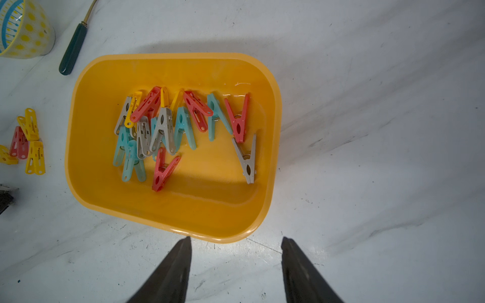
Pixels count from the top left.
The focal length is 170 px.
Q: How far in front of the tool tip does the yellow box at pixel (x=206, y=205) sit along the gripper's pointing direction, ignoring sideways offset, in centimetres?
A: 10.2 centimetres
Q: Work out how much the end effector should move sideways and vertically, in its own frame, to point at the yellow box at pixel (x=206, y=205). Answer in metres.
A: 0.041 metres to the left / 0.066 metres down
